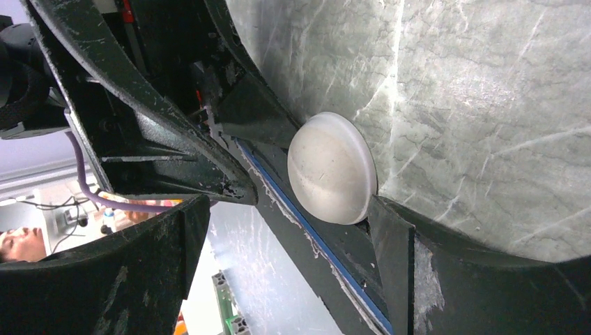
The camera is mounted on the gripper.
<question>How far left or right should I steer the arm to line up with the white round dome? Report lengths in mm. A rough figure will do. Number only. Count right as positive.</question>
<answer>+21</answer>
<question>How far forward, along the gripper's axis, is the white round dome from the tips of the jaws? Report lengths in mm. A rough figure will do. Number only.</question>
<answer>16</answer>
